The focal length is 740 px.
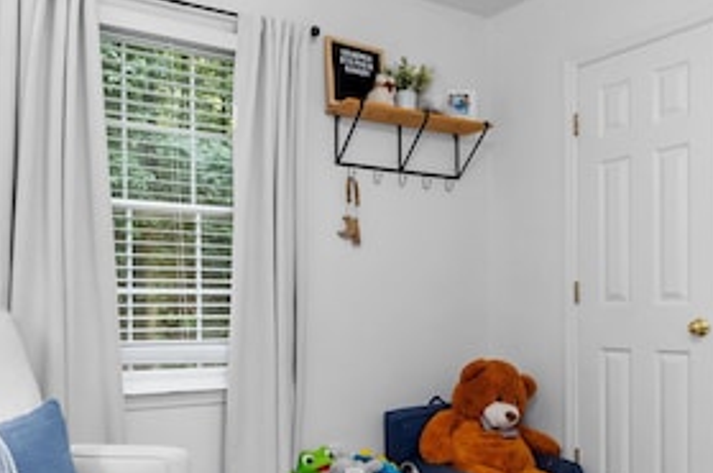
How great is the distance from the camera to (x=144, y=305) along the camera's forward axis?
9.53 ft

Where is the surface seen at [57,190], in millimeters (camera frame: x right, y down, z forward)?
(-1038, -152, 2547)

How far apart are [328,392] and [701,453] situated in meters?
1.53

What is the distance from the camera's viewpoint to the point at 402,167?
362 cm

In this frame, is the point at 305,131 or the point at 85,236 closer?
the point at 85,236

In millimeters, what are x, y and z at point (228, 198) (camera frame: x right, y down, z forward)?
(-545, -151, 3135)

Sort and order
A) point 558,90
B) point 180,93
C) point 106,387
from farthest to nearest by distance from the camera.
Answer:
point 558,90 → point 180,93 → point 106,387

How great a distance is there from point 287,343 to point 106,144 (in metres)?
1.03

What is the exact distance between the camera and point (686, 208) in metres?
3.06

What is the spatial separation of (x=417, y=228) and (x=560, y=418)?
1116mm

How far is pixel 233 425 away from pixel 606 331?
5.49 ft

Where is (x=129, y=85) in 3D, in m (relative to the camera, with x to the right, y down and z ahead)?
(-0.89, -0.58, 2.94)

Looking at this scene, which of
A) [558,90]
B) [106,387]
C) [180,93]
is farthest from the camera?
[558,90]

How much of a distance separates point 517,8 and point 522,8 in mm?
36

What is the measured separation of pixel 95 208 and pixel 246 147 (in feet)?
2.19

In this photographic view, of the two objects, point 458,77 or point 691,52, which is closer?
point 691,52

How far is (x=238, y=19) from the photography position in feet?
10.2

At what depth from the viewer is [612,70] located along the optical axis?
3.38 metres

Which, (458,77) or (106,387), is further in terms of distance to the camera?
(458,77)

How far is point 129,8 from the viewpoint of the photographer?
115 inches

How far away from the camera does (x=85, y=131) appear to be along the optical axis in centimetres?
268

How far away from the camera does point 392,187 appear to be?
141 inches

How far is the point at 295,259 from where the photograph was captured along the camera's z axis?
3066 millimetres
